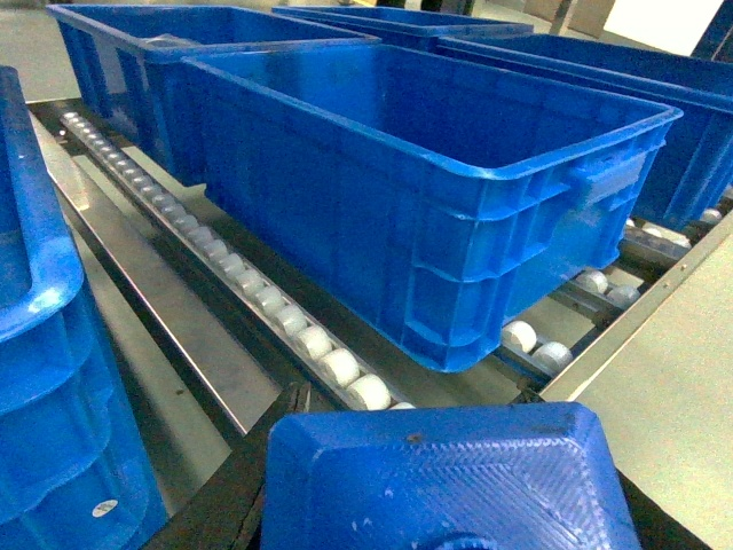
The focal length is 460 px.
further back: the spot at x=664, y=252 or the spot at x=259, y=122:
the spot at x=664, y=252
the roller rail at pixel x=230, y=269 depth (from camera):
48.6 cm
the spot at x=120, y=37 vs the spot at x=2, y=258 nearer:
the spot at x=2, y=258
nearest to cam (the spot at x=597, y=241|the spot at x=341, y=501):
the spot at x=341, y=501
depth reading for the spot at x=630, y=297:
48.9 cm
